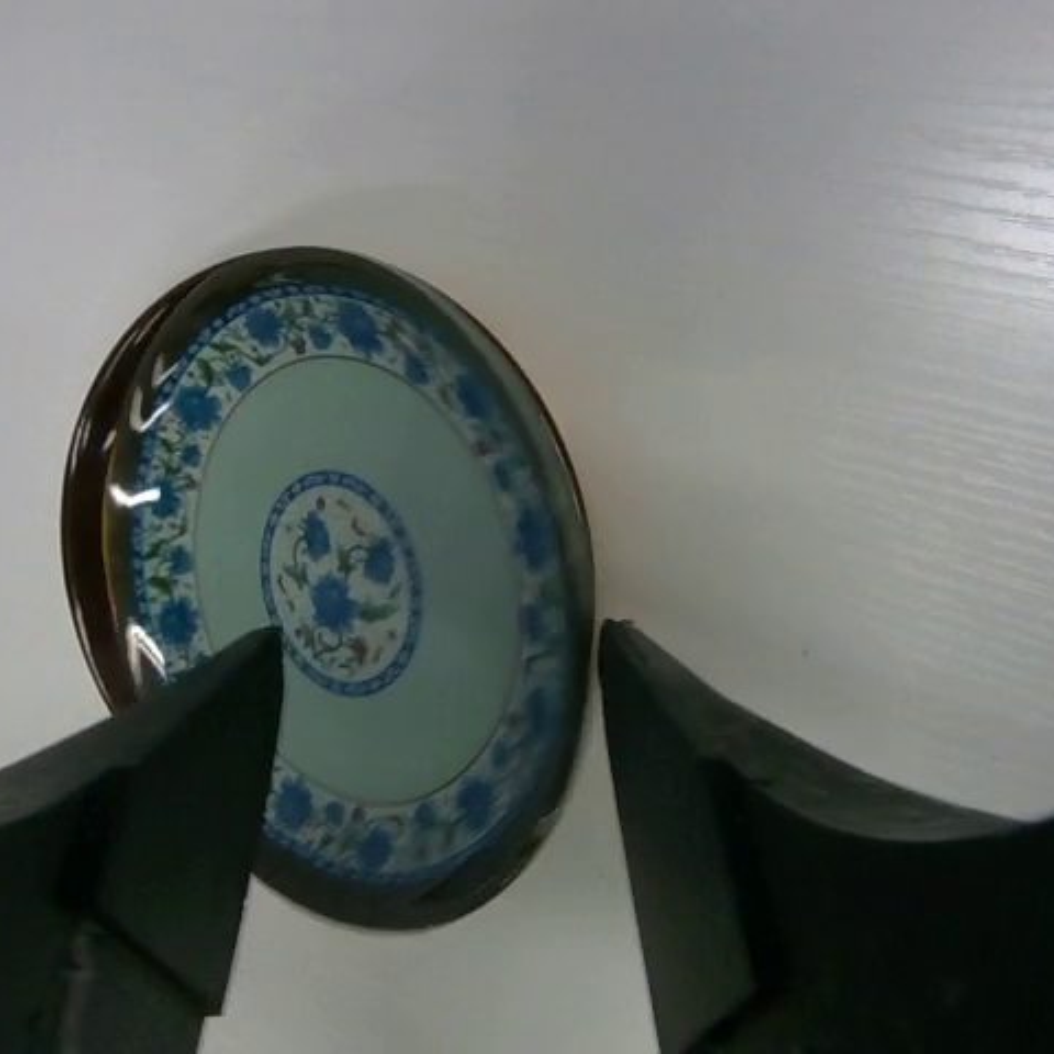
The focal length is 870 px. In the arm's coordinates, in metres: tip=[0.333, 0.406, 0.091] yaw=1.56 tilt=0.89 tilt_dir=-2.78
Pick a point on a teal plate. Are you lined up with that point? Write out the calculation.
Teal plate: pixel (339, 471)
Going straight down, the gripper lands at: (502, 621)
Gap right in the picture ≈ -0.036 m
Gap up in the picture ≈ 0.030 m
Picture right, in the arm's axes = (cos(yaw), sin(yaw)) = (cos(1.56), sin(1.56)) = (0.011, 1.000)
Picture up, in the arm's axes = (-sin(yaw), cos(yaw)) = (-1.000, 0.011)
Move = gap right × picture right + gap up × picture up = -0.036 × (0.011, 1.000) + 0.030 × (-1.000, 0.011) = (-0.030, -0.036) m
Target = tip + move = (0.333, 0.406) + (-0.030, -0.036) = (0.303, 0.370) m
Distance to move = √((-0.030)² + (-0.036)²) = 0.047 m
Lined up (within 0.02 m)? 0.047 ≥ 0.02, so no
